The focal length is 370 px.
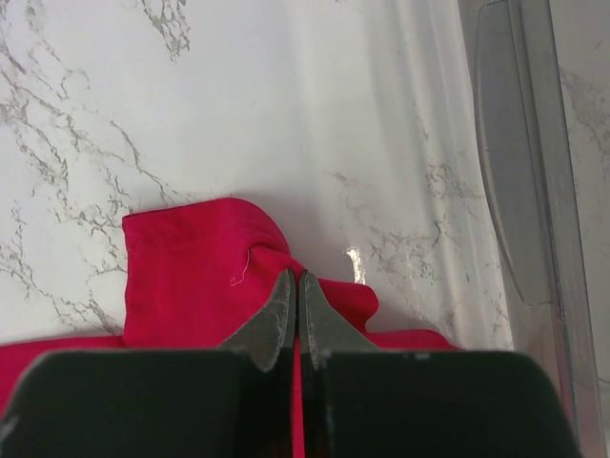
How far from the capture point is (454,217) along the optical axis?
7.90 inches

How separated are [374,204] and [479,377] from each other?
0.171 m

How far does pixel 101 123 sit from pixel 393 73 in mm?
154

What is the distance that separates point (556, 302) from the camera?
0.112 m

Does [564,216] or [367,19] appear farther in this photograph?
[367,19]

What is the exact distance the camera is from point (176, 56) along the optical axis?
189 mm

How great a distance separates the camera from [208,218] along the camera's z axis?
7.86 inches

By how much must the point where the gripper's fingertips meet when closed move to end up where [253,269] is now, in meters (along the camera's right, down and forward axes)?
(-0.024, 0.000, 0.043)

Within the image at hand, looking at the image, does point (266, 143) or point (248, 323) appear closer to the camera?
point (248, 323)

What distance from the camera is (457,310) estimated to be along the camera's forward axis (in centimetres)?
20.7

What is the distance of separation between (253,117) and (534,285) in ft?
0.481

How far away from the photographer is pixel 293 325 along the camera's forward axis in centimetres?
9.3

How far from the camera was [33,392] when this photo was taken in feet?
0.105

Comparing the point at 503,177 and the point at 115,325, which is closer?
the point at 503,177

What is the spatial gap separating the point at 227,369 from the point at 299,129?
173 millimetres

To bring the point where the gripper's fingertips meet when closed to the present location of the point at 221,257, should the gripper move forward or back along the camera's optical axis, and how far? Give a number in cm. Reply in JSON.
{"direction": "forward", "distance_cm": 5.1}

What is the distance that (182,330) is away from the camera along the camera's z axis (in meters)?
0.205

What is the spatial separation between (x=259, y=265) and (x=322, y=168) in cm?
6.0

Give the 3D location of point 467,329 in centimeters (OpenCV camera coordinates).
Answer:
(9.3, 5.6, 20.9)

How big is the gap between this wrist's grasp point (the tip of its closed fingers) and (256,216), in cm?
5.8

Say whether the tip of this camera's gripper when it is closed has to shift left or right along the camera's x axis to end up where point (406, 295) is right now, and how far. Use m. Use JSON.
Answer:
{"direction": "right", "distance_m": 0.059}

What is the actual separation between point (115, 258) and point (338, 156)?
5.22 inches

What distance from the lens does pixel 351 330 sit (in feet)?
0.291

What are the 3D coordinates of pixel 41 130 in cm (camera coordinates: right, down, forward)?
(-13.7, -5.2, 19.3)

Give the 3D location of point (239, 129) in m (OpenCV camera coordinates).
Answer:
(-0.033, -0.052, 0.194)
